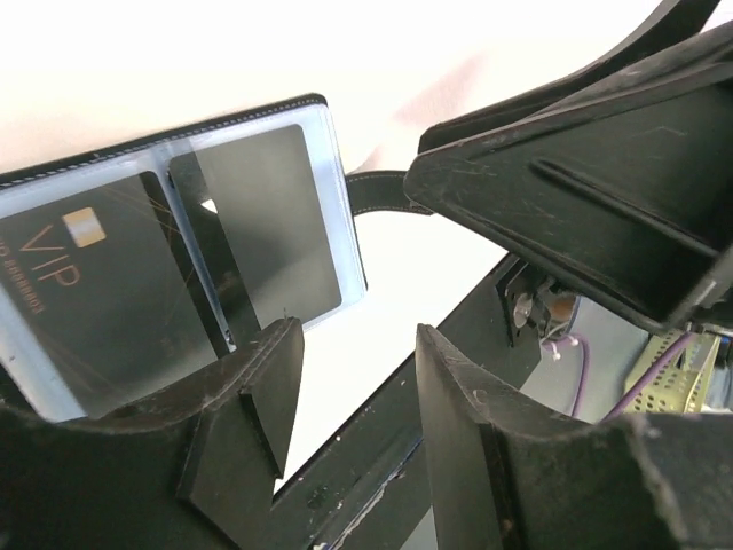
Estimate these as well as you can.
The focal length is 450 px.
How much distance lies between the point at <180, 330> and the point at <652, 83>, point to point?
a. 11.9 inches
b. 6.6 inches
b.
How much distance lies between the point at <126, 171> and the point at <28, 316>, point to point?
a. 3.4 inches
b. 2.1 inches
b.
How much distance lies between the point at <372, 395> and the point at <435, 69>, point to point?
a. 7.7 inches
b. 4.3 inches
a.
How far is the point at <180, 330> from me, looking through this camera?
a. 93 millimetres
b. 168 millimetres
b.
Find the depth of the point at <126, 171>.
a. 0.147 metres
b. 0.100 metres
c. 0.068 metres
a.
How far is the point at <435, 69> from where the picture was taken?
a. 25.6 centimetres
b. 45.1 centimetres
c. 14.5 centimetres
a.
